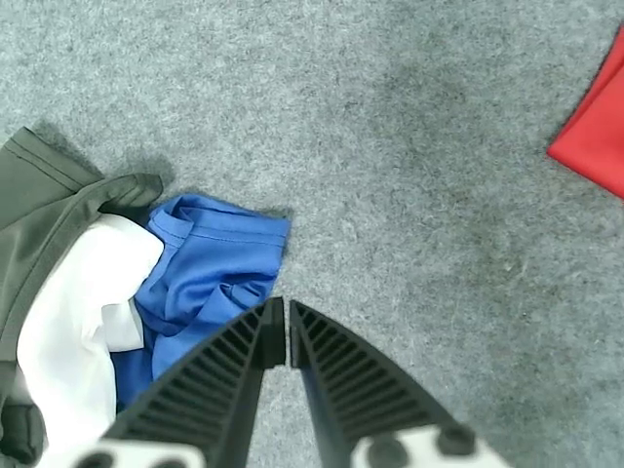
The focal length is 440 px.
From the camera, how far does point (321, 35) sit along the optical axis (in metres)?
0.281

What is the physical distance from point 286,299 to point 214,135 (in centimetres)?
11.7

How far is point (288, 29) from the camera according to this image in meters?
0.284

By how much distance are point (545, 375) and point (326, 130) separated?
0.200 meters

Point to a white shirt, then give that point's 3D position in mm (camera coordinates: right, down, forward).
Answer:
(77, 332), at (-126, 53, 239)

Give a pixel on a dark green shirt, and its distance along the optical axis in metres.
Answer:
[49,209], 0.257 metres

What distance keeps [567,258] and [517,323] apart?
48mm

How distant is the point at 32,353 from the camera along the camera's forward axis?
0.221m

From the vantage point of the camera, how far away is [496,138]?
0.267 m

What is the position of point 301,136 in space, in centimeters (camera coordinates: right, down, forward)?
(-0.6, -6.3, 28.3)

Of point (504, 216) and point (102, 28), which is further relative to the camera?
point (102, 28)

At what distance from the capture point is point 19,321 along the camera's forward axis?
0.733ft

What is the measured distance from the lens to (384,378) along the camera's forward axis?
0.093m

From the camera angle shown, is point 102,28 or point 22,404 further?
point 102,28

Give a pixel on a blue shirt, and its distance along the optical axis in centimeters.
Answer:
[210,268], 27.5 centimeters

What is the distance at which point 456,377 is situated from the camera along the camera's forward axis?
0.271 m

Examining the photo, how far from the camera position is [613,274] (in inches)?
10.20

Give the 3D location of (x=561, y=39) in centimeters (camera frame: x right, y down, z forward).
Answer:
(15.0, -11.7, 26.3)

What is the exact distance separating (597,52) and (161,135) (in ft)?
0.900
